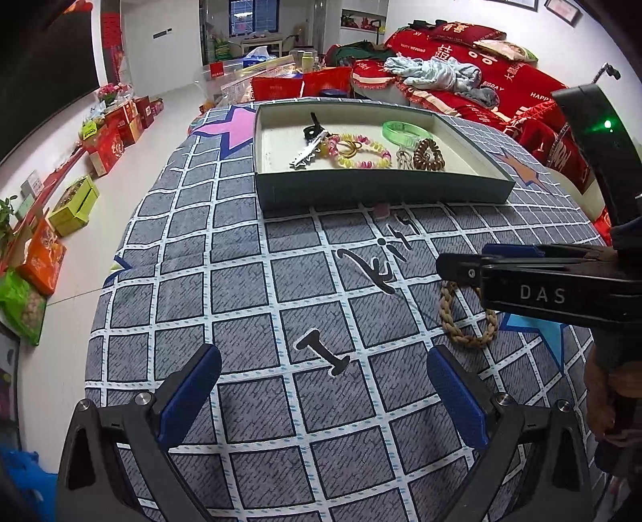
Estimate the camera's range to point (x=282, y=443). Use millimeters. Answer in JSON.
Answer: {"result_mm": 103}
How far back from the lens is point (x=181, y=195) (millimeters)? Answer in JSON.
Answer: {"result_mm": 209}
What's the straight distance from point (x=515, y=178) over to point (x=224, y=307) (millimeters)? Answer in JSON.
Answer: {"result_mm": 446}
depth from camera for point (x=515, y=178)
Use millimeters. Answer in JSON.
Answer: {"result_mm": 297}
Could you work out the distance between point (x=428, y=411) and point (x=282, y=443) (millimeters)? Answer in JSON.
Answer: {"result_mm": 81}
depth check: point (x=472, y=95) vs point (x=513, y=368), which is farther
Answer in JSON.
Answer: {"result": "point (x=472, y=95)"}
